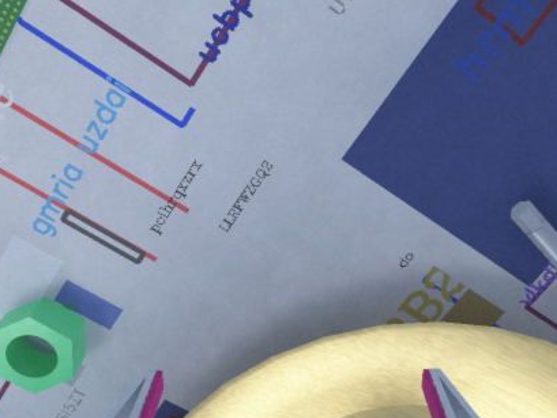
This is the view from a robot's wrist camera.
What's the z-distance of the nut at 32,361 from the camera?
25.7 cm

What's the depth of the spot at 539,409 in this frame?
26.0 cm

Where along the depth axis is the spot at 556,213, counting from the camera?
23.8 cm

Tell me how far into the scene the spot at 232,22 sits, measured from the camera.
21.5 cm

